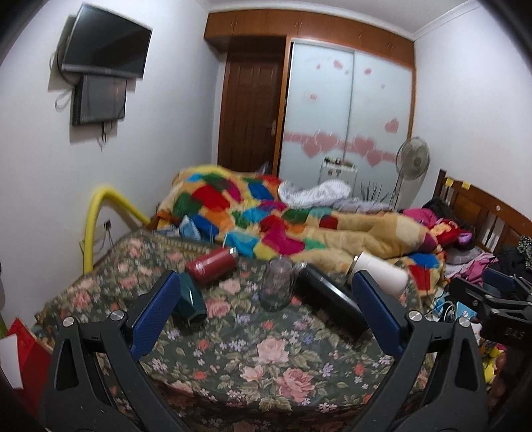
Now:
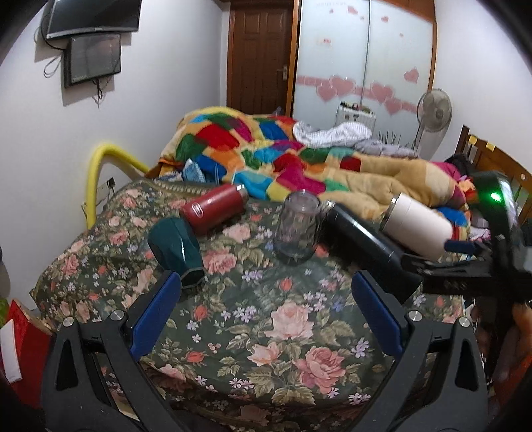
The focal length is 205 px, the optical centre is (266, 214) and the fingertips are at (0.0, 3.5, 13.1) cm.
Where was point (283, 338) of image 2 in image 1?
[266, 362]
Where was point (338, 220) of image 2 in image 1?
[308, 277]
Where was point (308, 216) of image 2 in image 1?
[285, 275]
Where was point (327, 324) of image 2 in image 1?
[299, 352]
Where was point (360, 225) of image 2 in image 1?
[327, 281]
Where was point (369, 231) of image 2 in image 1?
[334, 285]
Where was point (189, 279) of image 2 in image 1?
[195, 319]
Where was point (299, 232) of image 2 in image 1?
[278, 286]
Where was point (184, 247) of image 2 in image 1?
[192, 296]
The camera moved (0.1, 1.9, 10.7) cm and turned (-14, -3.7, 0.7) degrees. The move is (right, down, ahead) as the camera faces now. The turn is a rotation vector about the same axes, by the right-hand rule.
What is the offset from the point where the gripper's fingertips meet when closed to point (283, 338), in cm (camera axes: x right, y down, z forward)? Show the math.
Same point in image 1: (266, 362)
Lens distortion: too large to triangulate
Depth by eye ≈ 22.0 cm
Right of the camera ≈ 2.1 cm
Down from the camera ≈ 15.3 cm
Offset = (right, down, depth) - fingertips = (2.1, 15.3, 22.0) - (0.0, 3.5, 13.1) = (2.1, 11.8, 8.9) cm
Between the fingers? no
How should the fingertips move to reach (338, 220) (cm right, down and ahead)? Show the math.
Same point in image 1: (308, 277)
Lens distortion: small
Without the rotation = (308, 277) rotated by (14, 3.7, -0.7) degrees = (320, 225)
Parallax in x = 320 - 338 = -18 px
Pixels from centre = 320 - 266 = 54 px
Depth = (focal length * move right - pixels from centre * move ahead) / parallax = (205 * 0.1 - 54 * 10.7) / (-18) = (20.5 - 577.8) / (-18) = -557.3 / (-18) = 31.0 cm
Right of the camera ≈ 11.3 cm
Down from the camera ≈ 1.0 cm
Offset = (right, down, depth) - fingertips = (11.3, 1.0, 31.0) - (0.0, 3.5, 13.1) = (11.3, -2.5, 17.9) cm
Between the fingers? no
